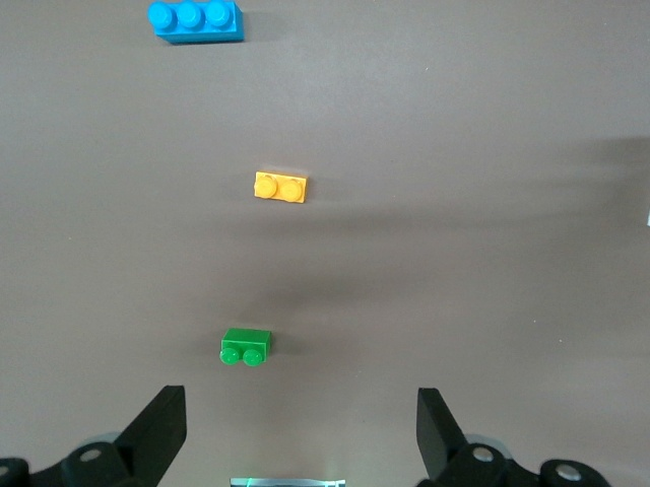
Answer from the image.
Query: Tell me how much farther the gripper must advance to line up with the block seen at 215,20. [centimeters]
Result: 29.1 centimeters.
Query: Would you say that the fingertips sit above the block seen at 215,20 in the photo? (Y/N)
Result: N.
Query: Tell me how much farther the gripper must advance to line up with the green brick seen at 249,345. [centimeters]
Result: 37.6 centimeters.
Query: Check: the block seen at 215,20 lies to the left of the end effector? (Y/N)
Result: Y.
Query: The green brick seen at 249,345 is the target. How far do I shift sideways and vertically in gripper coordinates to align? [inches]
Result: 4.0 inches left, then 4.2 inches down.
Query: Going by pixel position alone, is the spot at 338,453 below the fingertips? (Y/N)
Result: Y.
